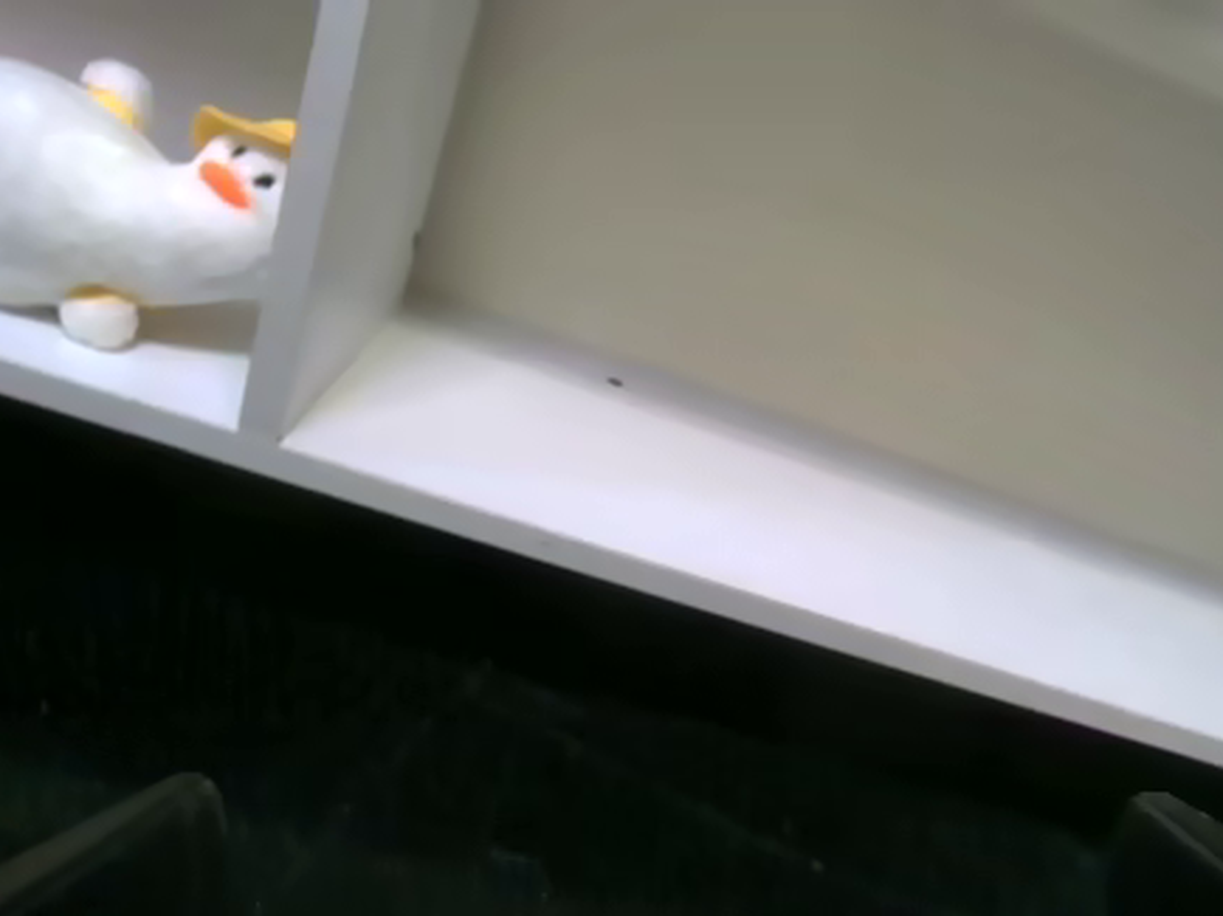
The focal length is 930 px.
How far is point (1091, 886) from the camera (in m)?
0.397
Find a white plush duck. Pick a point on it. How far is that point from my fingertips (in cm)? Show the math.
Where the fingertips would meet: at (671, 800), depth ≈ 9.9 cm
White plush duck: at (49, 212), depth ≈ 29.2 cm
Ahead = object depth − fingertip depth = 29.2 − 9.9 = 19.3 cm
Right of the fingertips ≈ -19.8 cm
Down from the fingertips ≈ -12.7 cm
Distance = √(ahead² + right² + down²) = √(19.3² + (-19.8)² + (-12.7)²) = 30.4 cm
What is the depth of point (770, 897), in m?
0.329
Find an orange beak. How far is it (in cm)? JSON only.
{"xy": [212, 170], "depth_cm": 30.9}
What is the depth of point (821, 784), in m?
0.392
